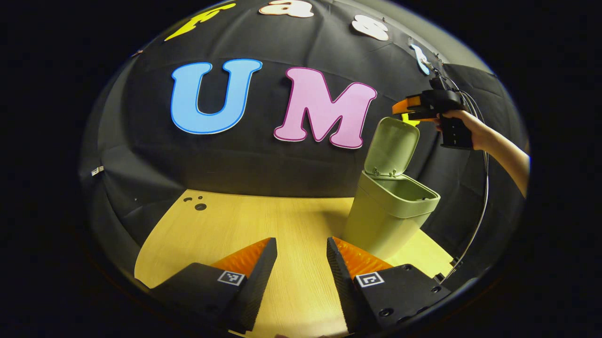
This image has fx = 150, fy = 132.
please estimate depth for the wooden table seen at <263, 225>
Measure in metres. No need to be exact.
About 0.50 m
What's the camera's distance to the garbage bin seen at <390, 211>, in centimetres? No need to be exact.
About 28 cm
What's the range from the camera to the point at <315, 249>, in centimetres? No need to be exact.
About 43 cm
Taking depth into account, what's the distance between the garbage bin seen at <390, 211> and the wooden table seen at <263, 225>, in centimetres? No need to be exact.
About 42 cm
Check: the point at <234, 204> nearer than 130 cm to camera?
Yes
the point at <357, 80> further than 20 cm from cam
Yes
